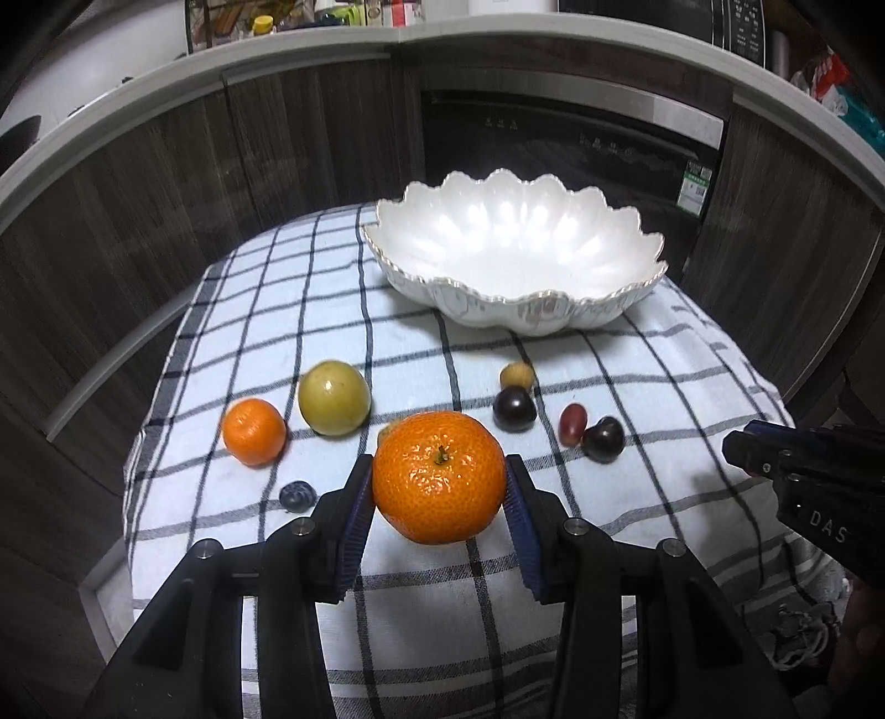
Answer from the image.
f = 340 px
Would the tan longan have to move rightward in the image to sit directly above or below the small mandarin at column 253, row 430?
no
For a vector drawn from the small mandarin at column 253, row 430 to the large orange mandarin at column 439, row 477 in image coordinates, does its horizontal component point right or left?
right
